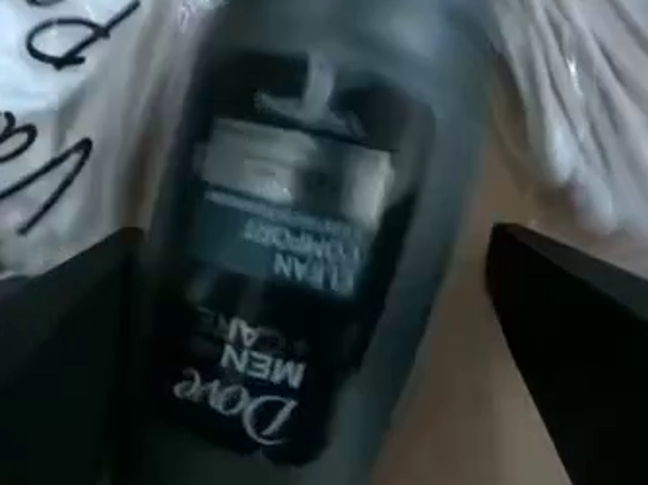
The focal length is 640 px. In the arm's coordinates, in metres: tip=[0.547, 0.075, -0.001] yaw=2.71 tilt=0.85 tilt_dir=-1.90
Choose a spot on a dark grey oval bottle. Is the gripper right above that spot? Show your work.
Dark grey oval bottle: pixel (305, 99)
Going straight down, the gripper lands at: (333, 261)
Error right in the image ~ -0.001 m
Error up in the image ~ 0.009 m
Image right, in the arm's axes = (cos(yaw), sin(yaw)) = (cos(2.71), sin(2.71)) = (-0.908, 0.418)
Image up, in the arm's axes = (-sin(yaw), cos(yaw)) = (-0.418, -0.908)
Move = error right * image right + error up * image up = -0.001 * (-0.908, 0.418) + 0.009 * (-0.418, -0.908) = (-0.003, -0.009) m
New position = tip + move = (0.547, 0.075) + (-0.003, -0.009) = (0.544, 0.066) m
Length of the move = sqrt((-0.003)**2 + (-0.009)**2) = 0.009 m
Lined up (within 0.02 m)? 0.009 < 0.02, so yes
